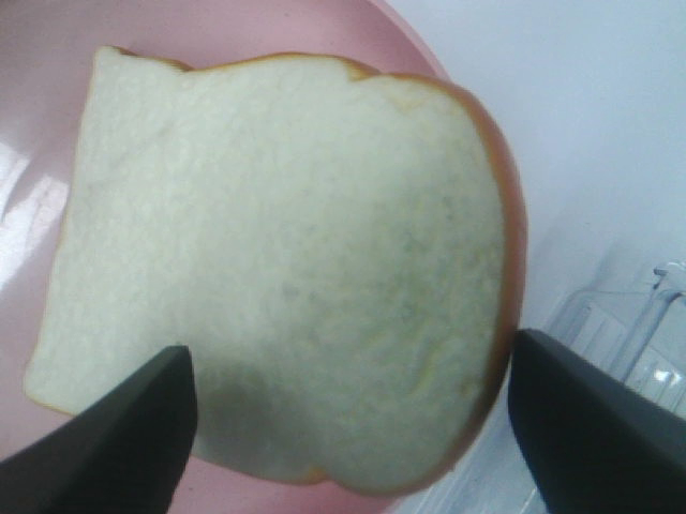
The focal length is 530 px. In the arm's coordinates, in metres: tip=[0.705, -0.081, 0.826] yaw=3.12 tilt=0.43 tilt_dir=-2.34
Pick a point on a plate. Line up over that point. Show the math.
Plate: at (50, 40)
Going straight down, the gripper lands at: (279, 316)
Offset right in the image ≈ -0.068 m
Offset up in the image ≈ 0.087 m
Image right, in the arm's axes = (cos(yaw), sin(yaw)) = (cos(3.12), sin(3.12)) = (-1.000, 0.022)
Image up, in the arm's axes = (-sin(yaw), cos(yaw)) = (-0.022, -1.000)
Move = offset right × image right + offset up × image up = -0.068 × (-1.000, 0.022) + 0.087 × (-0.022, -1.000) = (0.066, -0.088) m
Goal = tip + move = (0.705, -0.081) + (0.066, -0.088) = (0.771, -0.169) m
Length of the move = √(0.066² + (-0.088)²) = 0.110 m
Already lined up (within 0.02 m)? 0.110 ≥ 0.02, so no
